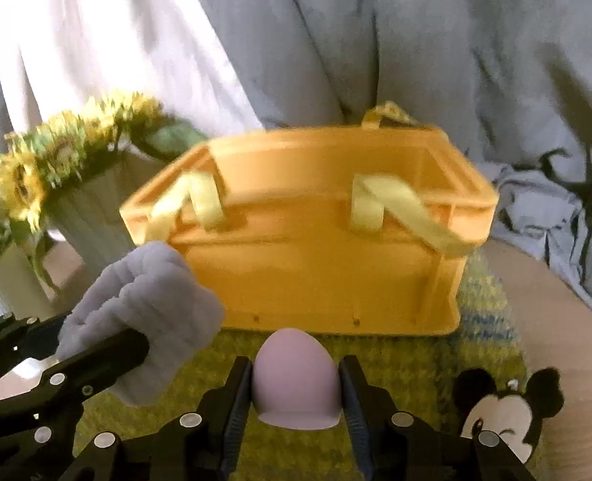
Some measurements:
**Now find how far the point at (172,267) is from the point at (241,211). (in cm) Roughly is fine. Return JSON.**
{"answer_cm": 9}

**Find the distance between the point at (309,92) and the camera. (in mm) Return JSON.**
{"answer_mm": 340}

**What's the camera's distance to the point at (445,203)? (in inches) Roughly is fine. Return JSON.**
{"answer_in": 6}

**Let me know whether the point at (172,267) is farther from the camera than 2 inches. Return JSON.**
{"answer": true}

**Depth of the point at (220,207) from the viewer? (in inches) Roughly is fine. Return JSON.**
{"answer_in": 7}

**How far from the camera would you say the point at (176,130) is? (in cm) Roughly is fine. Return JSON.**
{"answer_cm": 38}

